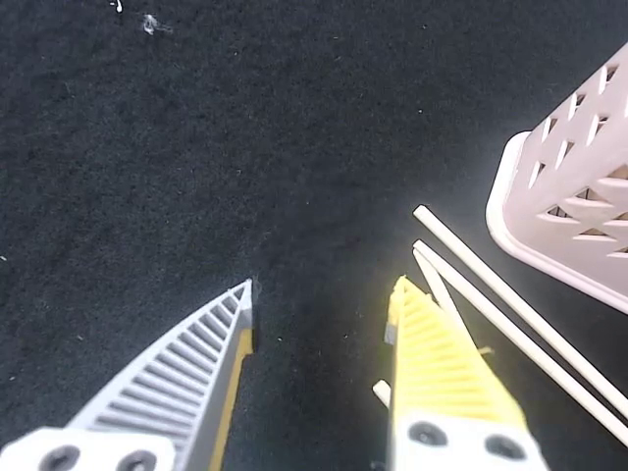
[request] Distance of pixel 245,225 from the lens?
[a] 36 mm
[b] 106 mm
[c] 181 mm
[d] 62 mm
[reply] c
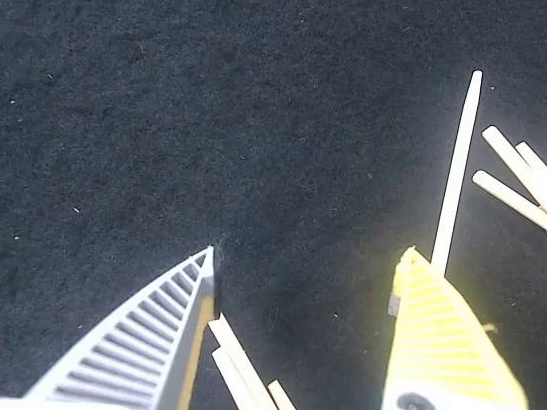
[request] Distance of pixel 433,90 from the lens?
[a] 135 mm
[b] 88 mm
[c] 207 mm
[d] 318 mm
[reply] c
